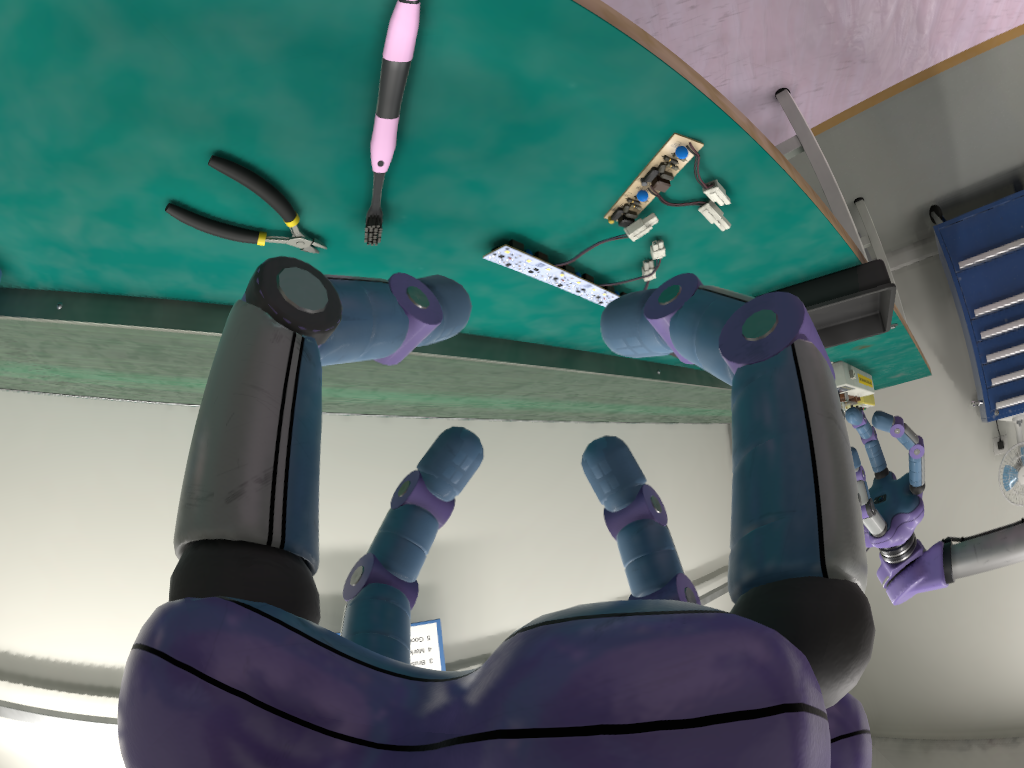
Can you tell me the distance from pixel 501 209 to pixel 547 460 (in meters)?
1.04

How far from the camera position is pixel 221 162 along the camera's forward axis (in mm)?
187

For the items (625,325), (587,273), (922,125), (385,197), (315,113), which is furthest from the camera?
(922,125)

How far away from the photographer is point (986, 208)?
0.98 meters

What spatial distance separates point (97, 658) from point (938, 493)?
3.10 meters

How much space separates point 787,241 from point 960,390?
2.22 m

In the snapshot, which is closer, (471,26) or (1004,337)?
(471,26)

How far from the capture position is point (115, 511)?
632mm

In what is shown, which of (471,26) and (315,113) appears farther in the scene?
(315,113)

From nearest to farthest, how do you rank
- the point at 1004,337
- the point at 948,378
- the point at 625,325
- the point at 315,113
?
the point at 625,325 < the point at 315,113 < the point at 1004,337 < the point at 948,378

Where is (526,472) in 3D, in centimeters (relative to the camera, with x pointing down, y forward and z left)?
(24.3, 121.3, -4.0)

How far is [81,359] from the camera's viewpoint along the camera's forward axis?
0.37 metres

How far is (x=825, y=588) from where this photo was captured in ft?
0.14

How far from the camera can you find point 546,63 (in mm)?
166

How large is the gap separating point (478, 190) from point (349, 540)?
87.1 centimetres

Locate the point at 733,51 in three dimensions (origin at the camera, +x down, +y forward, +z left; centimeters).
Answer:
(-80.7, 78.2, -53.7)

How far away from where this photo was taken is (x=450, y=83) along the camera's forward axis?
174 millimetres

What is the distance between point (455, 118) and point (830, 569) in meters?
0.23

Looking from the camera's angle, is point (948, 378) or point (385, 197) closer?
point (385, 197)

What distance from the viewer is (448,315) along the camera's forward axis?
0.445ft

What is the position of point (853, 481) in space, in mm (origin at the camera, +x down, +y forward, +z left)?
(15, 55, -53)

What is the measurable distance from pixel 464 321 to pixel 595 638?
0.416 feet

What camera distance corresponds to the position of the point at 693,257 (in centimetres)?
35.8
